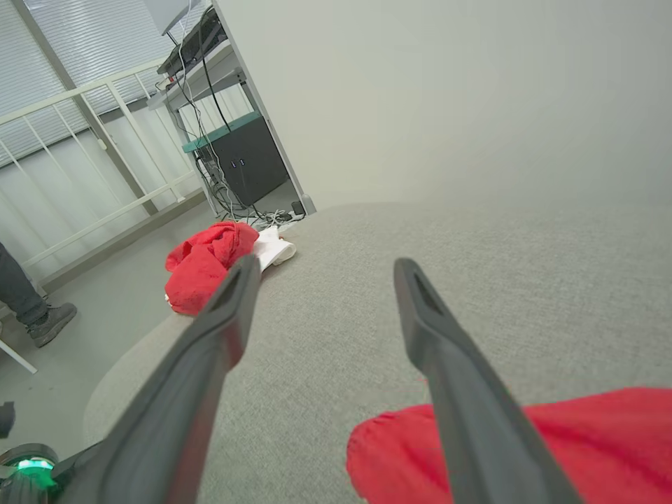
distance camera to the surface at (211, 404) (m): 0.070
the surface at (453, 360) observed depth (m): 0.075
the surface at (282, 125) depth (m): 1.031
